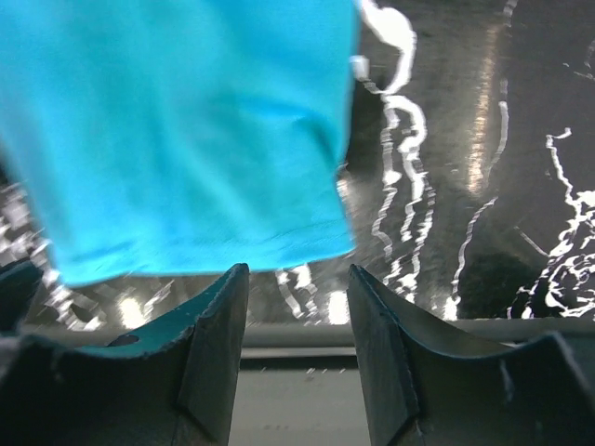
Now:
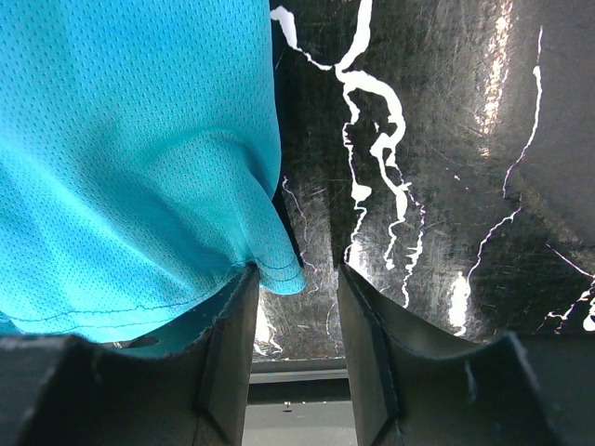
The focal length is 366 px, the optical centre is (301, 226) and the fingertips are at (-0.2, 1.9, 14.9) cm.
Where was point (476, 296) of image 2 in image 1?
[467, 269]
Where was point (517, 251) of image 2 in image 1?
[495, 231]
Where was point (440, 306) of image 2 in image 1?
[441, 275]
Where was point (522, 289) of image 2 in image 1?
[500, 265]
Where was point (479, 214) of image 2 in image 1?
[468, 199]
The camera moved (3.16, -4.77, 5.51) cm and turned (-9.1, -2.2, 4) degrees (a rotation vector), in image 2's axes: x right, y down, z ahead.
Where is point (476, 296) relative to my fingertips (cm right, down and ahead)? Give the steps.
Same point in image 1: (467, 269)
Lens distortion: small
Corrected for the turn = (467, 269) rotated by (9.1, 2.2, -4) degrees = (484, 199)
Shift in y = 199 - 296 = -97 px
Pixels from centre = 199 - 226 = -27 px
Depth = (focal length × move down - pixels from centre × move ahead) / shift = (366 × (-4.77) - (-27) × 5.51) / (-97) = (-1745.82 - (-148.77)) / (-97) = -1597.05 / (-97) = 16.5 cm
Right of the camera = (x - centre x) × depth / focal length = (476 - 301) × 16.5 / 366 = 7.9 cm
Down from the camera = (y - centre y) × depth / focal length = (296 - 226) × 16.5 / 366 = 3.2 cm
From the fingertips = (right, down, depth) - fingertips = (7.9, 3.2, 16.5) - (-0.2, 1.9, 14.9) = (8.1, 1.3, 1.6) cm
If I closed now, would that point be between the fingertips? no
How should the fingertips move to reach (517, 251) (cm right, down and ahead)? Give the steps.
Same point in image 1: (495, 231)
Lens distortion: small
Corrected for the turn = (495, 231) rotated by (9.1, 2.2, -4) degrees = (514, 157)
Shift in y = 157 - 251 = -94 px
Pixels from centre = 157 - 226 = -69 px
Depth = (focal length × move down - pixels from centre × move ahead) / shift = (366 × (-4.77) - (-69) × 5.51) / (-94) = (-1745.82 - (-380.19)) / (-94) = -1365.63 / (-94) = 14.5 cm
Right of the camera = (x - centre x) × depth / focal length = (517 - 301) × 14.5 / 366 = 8.6 cm
Down from the camera = (y - centre y) × depth / focal length = (251 - 226) × 14.5 / 366 = 1.0 cm
From the fingertips = (right, down, depth) - fingertips = (8.6, 1.0, 14.5) - (-0.2, 1.9, 14.9) = (8.8, -0.9, -0.4) cm
If I closed now, would that point be between the fingertips? no
